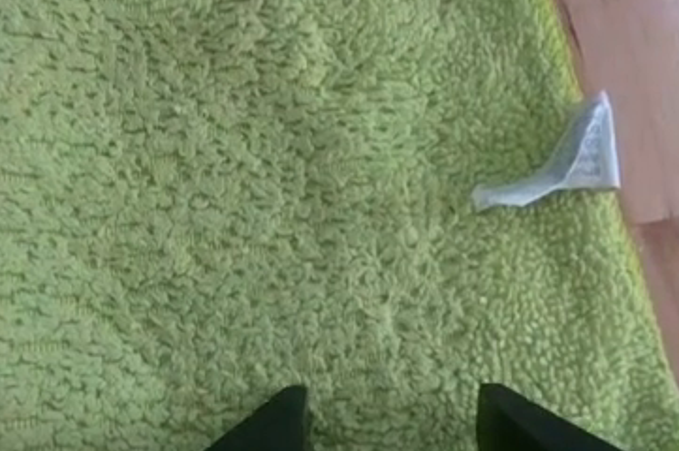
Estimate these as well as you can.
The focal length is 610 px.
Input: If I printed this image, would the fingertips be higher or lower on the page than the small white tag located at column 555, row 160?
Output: lower
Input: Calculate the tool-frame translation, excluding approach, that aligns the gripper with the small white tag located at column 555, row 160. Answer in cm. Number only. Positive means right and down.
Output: 3.6, -4.0
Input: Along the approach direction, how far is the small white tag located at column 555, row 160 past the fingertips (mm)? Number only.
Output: 34
